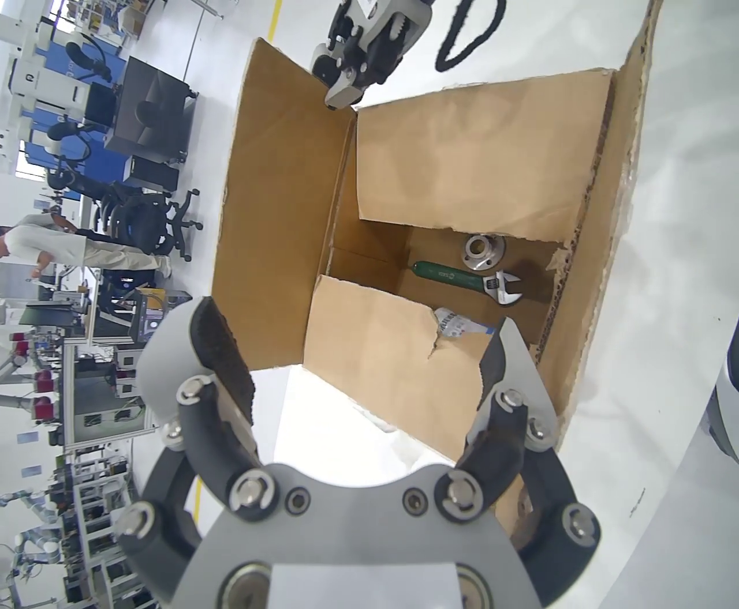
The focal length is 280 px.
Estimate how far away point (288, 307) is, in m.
0.317
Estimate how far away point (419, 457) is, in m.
0.416
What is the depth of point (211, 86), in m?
2.484
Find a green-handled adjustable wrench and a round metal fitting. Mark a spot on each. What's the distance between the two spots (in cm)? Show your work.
Green-handled adjustable wrench: at (493, 286), depth ~ 32.5 cm
Round metal fitting: at (483, 252), depth ~ 33.2 cm
Gap in the image plane ~ 4.2 cm
Depth gap = 33.2 - 32.5 = 0.7 cm
Distance = sqrt(gap in the image plane**2 + depth gap**2) = sqrt(4.2**2 + 0.7**2) = 4.3 cm
